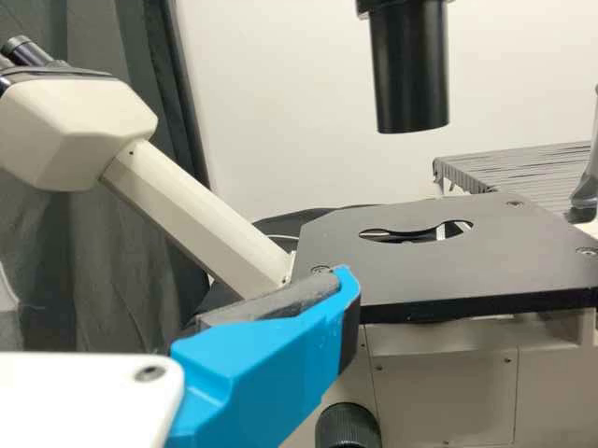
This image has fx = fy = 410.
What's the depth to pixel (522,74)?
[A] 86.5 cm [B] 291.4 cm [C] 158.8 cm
[A] 86.5 cm
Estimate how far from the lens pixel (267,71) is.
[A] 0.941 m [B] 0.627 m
[A] 0.941 m
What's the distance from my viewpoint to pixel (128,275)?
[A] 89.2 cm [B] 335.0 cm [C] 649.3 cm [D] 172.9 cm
[A] 89.2 cm
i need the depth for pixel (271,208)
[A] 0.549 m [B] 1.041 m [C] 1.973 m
[B] 1.041 m
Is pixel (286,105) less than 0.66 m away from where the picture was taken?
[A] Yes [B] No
[B] No
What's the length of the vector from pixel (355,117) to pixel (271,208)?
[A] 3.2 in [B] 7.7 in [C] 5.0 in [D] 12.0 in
[D] 12.0 in
